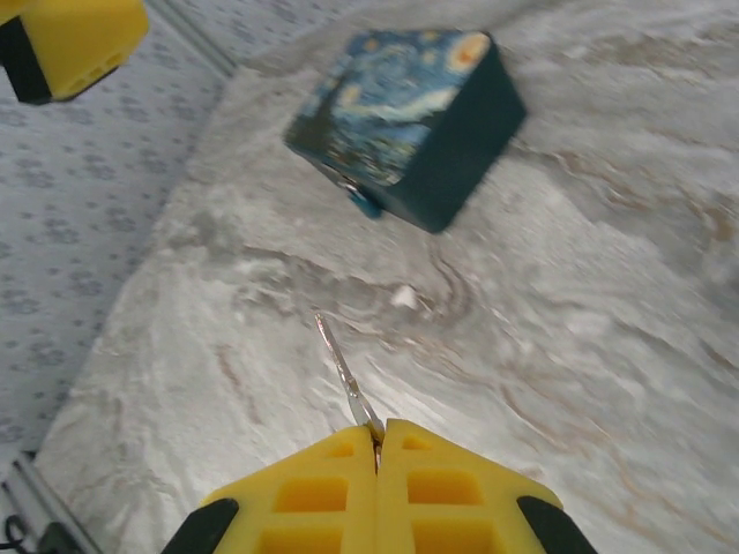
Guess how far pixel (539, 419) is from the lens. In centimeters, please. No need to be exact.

25 cm

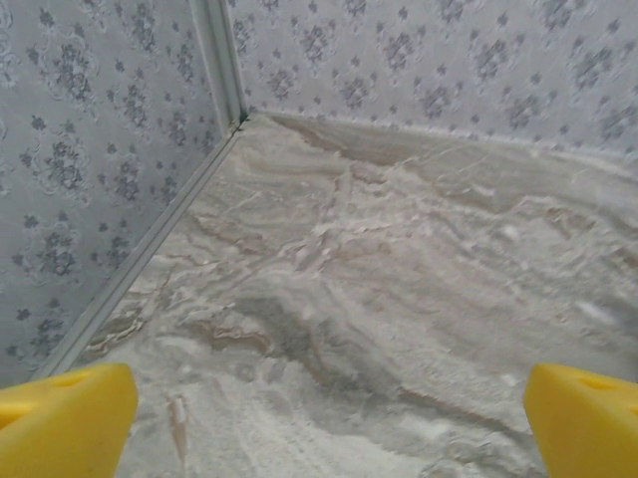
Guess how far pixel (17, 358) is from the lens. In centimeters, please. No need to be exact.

36 cm

